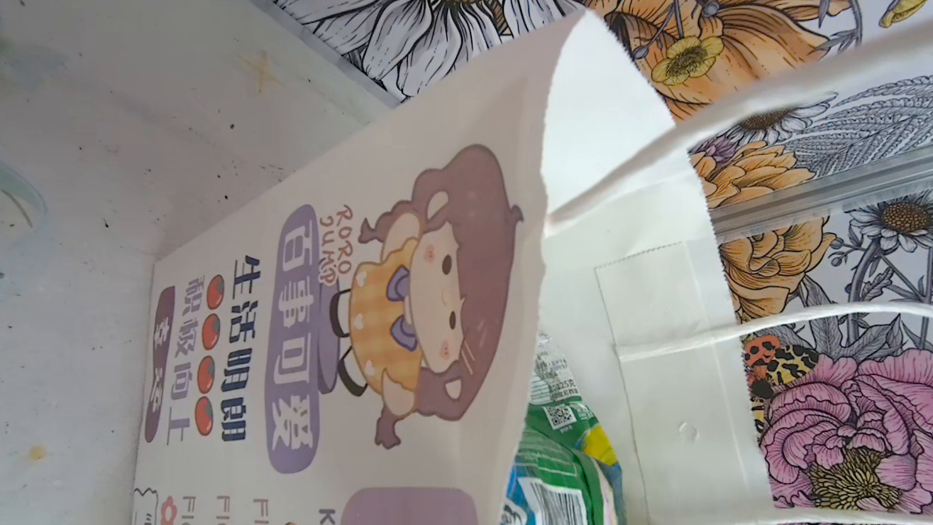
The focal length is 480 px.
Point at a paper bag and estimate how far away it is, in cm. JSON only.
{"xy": [346, 316], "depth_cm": 14.0}
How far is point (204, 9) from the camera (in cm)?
33.2
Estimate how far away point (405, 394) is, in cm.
11.7
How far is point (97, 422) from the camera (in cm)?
24.2
